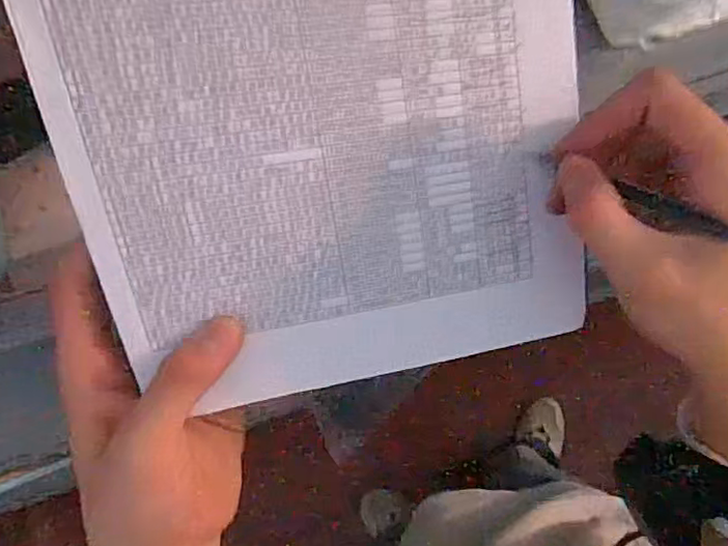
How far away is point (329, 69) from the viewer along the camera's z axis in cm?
26.9

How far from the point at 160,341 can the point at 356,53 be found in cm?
14.3

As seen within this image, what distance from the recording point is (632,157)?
253 millimetres

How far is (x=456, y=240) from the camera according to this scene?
0.965 ft

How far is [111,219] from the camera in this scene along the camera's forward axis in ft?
0.870

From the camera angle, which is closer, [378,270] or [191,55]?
[191,55]

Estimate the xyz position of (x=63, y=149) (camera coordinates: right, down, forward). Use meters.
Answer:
(-0.106, -0.042, 0.256)

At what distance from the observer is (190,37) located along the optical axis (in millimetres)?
258

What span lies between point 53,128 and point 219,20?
0.234ft

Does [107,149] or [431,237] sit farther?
[431,237]

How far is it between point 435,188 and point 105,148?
0.129 meters

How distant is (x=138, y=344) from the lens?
28.0 centimetres

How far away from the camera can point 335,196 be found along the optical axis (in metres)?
0.279

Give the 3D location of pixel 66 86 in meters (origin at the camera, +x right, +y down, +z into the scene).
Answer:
(-0.102, -0.063, 0.253)

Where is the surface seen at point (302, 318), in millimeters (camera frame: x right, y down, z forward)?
(-25, 22, 290)

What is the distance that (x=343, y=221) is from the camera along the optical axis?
28.1cm

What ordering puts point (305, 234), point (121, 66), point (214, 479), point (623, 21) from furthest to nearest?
1. point (623, 21)
2. point (214, 479)
3. point (305, 234)
4. point (121, 66)

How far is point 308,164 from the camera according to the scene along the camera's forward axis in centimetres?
27.4

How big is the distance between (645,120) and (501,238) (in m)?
0.080

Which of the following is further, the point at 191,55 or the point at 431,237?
the point at 431,237

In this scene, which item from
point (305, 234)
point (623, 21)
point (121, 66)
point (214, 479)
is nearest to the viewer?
point (121, 66)

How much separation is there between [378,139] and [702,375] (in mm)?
181

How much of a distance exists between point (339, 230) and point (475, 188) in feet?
0.210
